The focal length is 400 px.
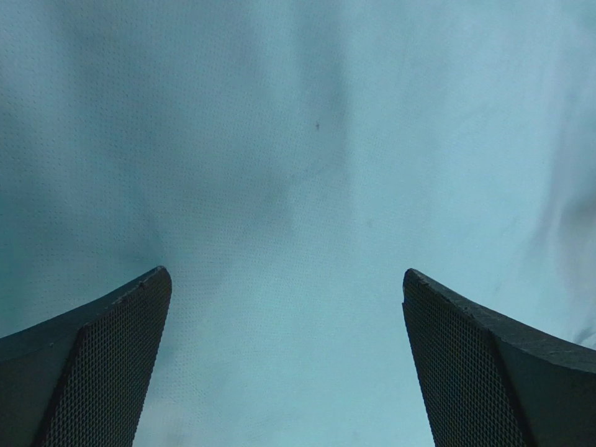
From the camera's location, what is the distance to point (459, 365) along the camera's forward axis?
0.10m

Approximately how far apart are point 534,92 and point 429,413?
0.21 meters

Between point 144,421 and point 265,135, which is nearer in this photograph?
point 265,135

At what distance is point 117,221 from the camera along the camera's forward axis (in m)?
0.15

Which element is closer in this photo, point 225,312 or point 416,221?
point 225,312

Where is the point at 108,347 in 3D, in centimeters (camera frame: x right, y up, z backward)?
(-4.6, -3.0, -9.6)

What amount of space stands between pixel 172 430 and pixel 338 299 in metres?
0.11

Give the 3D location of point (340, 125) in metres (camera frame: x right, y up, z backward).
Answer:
(0.020, 0.045, -0.188)

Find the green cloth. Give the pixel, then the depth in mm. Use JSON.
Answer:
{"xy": [276, 139], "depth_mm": 175}

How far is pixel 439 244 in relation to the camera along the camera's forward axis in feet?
0.83

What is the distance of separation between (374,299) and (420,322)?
0.12 metres

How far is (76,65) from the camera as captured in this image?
0.429 feet

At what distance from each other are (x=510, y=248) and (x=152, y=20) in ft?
0.89

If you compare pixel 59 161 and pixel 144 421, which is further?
pixel 144 421

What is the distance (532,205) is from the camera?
287mm

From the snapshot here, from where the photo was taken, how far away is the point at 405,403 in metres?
0.30

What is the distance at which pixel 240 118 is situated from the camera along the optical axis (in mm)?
164

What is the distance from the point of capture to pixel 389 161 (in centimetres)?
20.9
